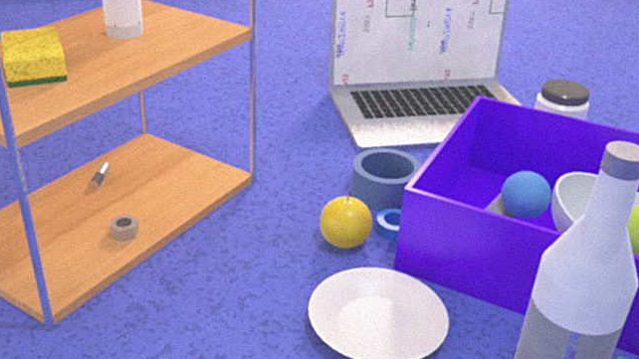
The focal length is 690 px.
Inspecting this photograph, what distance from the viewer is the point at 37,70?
0.719 meters

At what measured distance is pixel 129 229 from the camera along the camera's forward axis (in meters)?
0.866

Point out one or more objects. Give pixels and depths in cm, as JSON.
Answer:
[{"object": "bottle", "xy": [578, 303], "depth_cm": 56.6}, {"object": "plate", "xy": [378, 315], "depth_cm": 79.4}, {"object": "battery", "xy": [100, 175], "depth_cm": 97.5}]

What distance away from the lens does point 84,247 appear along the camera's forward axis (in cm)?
85.5

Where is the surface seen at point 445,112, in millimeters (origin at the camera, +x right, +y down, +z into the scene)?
(221, -117, 1230)

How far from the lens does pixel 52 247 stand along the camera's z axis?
852mm

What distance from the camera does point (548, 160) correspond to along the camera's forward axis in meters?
1.031

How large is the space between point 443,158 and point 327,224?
18.1 cm

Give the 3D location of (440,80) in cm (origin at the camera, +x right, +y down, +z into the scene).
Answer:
(23.0, -19.0, 133.5)

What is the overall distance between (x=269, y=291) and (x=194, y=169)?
11.06 inches

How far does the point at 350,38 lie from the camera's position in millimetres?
1260

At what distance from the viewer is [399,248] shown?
0.853 metres

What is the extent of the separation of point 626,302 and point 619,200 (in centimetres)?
9.0

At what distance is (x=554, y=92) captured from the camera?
100.8cm

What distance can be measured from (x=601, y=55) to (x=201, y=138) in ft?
3.032
